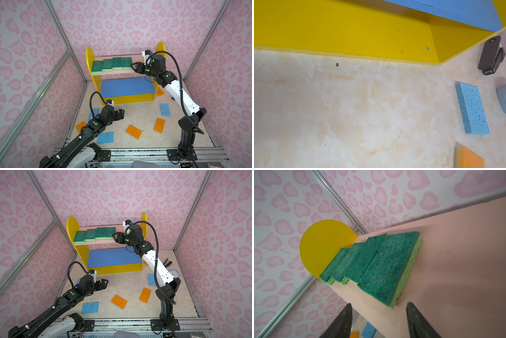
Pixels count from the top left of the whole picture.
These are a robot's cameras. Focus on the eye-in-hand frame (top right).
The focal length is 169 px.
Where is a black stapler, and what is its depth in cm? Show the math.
Pixel: (489, 55)
Edges: (481, 52), (503, 58)
Size in pixels = √((503 - 481)² + (58 - 52)²) = 23 px
Actual size ≈ 7.3 cm
Distance from the camera = focal length × actual size / size in pixels = 169 × 7.3 / 23 = 53.6 cm
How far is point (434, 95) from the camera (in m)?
0.393
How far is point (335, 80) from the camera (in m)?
0.292
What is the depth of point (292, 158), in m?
0.232
